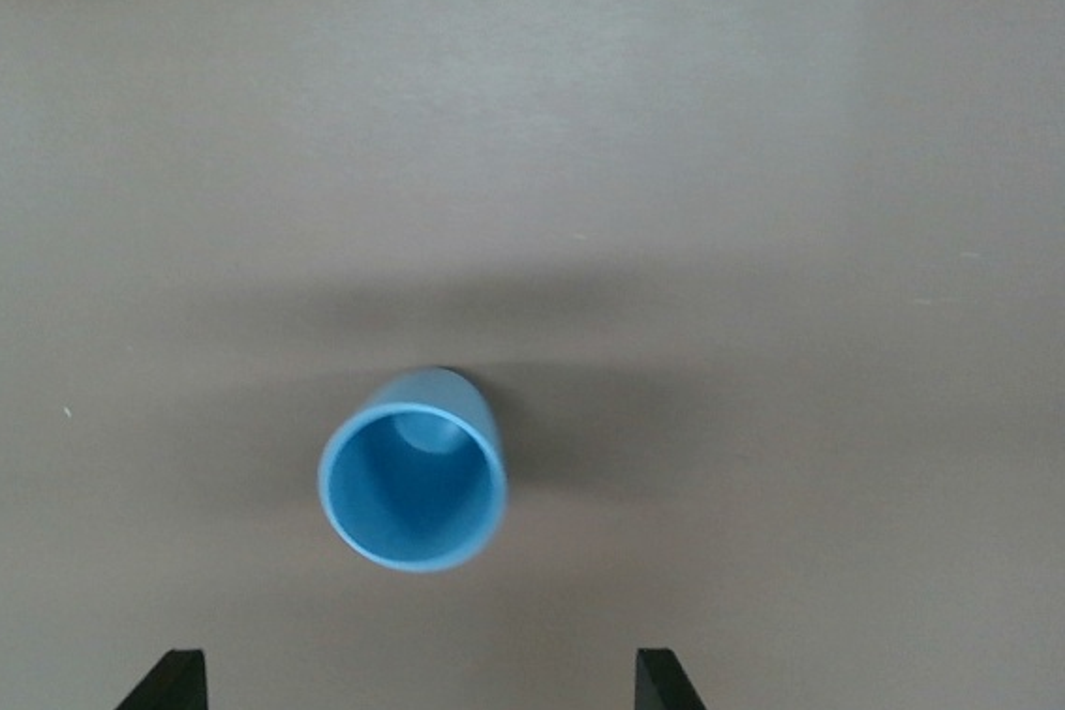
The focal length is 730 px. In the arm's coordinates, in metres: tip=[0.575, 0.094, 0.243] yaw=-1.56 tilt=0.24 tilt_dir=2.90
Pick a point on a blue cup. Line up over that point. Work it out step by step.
Blue cup: pixel (412, 474)
Going straight down, the gripper lands at: (468, 412)
Gap right in the picture ≈ -0.035 m
Gap up in the picture ≈ -0.058 m
Picture right, in the arm's axes = (cos(yaw), sin(yaw)) = (cos(-1.56), sin(-1.56)) = (0.011, -1.000)
Picture up, in the arm's axes = (-sin(yaw), cos(yaw)) = (1.000, 0.011)
Move = gap right × picture right + gap up × picture up = -0.035 × (0.011, -1.000) + (-0.058) × (1.000, 0.011) = (-0.058, 0.034) m
Target = tip + move = (0.575, 0.094) + (-0.058, 0.034) = (0.517, 0.128) m
Length of the move = √((-0.058)² + 0.034²) = 0.067 m
Lined up before the move (within 0.02 m)? 0.067 ≥ 0.02, so no
